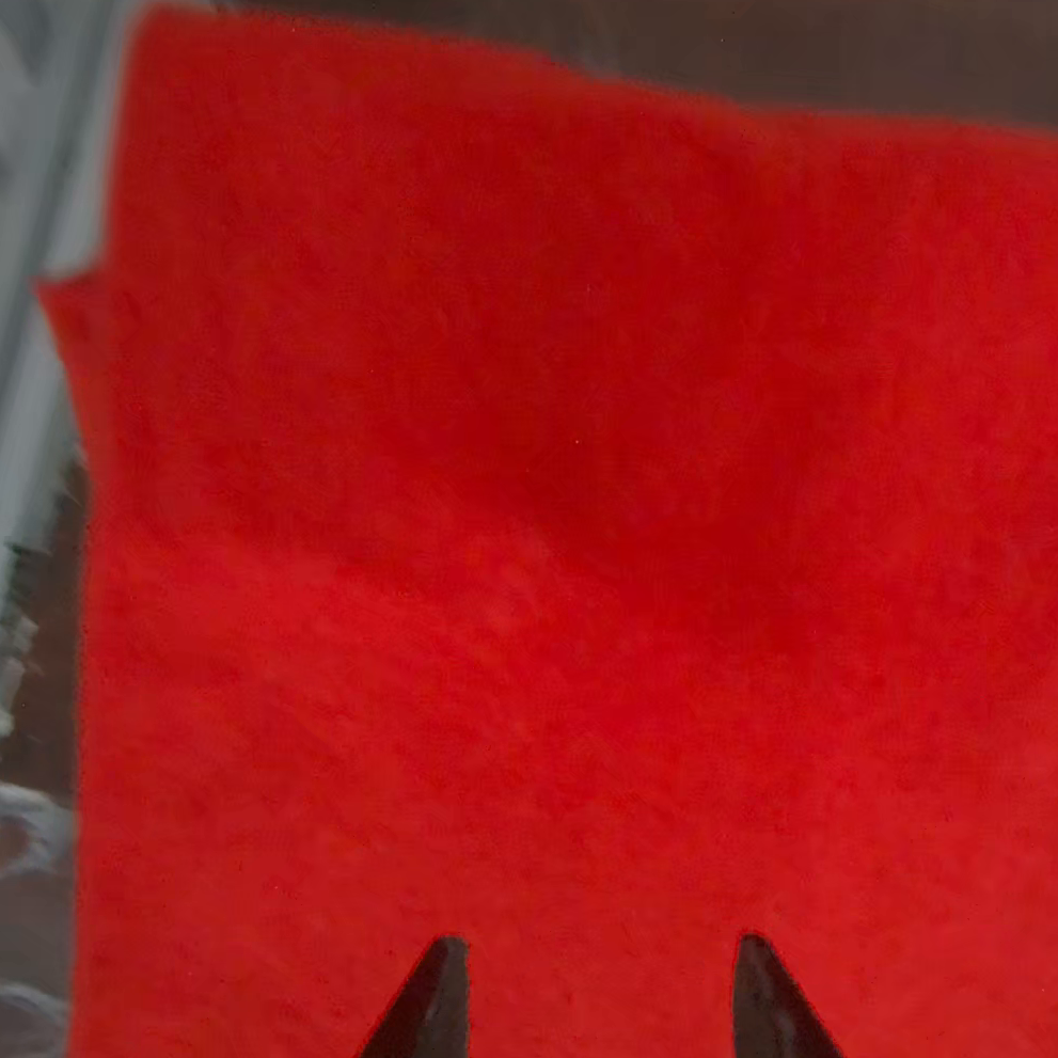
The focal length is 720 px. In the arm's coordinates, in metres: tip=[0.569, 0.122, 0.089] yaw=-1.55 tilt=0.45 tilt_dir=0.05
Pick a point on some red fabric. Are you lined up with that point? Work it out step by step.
Red fabric: pixel (784, 523)
Spot straight below the gripper: (595, 849)
Gap right in the image ≈ 0.034 m
Gap up in the image ≈ 0.058 m
Image right, in the arm's axes = (cos(yaw), sin(yaw)) = (cos(-1.55), sin(-1.55)) = (0.021, -1.000)
Image up, in the arm's axes = (-sin(yaw), cos(yaw)) = (1.000, 0.021)
Move = gap right × image right + gap up × image up = 0.034 × (0.021, -1.000) + 0.058 × (1.000, 0.021) = (0.059, -0.033) m
Goal = tip + move = (0.569, 0.122) + (0.059, -0.033) = (0.628, 0.089) m
Length of the move = √(0.059² + (-0.033)²) = 0.068 m
Lined up (within 0.02 m)? 0.068 ≥ 0.02, so no
